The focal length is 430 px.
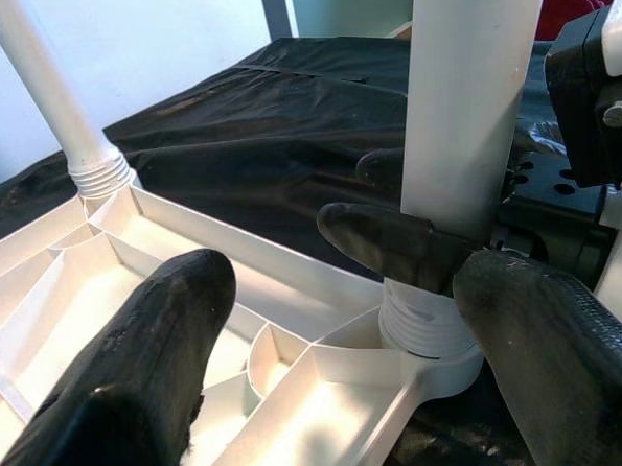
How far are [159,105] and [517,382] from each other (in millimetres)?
730

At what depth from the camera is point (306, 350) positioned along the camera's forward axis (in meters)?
0.24

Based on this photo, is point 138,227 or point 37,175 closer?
point 138,227

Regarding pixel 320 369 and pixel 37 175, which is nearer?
pixel 320 369

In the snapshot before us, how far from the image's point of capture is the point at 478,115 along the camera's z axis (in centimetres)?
12.5

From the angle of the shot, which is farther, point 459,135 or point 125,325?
point 459,135

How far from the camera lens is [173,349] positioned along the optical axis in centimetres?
6.8

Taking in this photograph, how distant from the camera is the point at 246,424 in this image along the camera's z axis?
0.695 ft

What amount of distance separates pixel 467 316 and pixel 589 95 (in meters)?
0.07

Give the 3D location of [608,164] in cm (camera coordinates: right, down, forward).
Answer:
(8.6, -2.0, 11.9)

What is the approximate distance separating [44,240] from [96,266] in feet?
0.28

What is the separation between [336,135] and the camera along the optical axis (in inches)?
19.87

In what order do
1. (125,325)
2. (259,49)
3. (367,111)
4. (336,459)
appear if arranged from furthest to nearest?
(259,49), (367,111), (336,459), (125,325)

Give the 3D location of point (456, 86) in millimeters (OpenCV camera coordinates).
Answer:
(43, -43, 123)

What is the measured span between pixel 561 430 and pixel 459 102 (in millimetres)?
92

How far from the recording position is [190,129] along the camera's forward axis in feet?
1.98

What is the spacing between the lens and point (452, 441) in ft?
0.71

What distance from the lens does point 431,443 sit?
8.56 inches

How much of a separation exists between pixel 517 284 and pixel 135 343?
0.07 m

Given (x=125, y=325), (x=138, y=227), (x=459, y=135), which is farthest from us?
(x=138, y=227)

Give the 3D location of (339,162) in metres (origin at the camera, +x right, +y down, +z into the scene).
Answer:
(0.032, -0.079, 0.470)

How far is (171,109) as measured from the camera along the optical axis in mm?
687

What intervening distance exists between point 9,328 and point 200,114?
0.44 meters
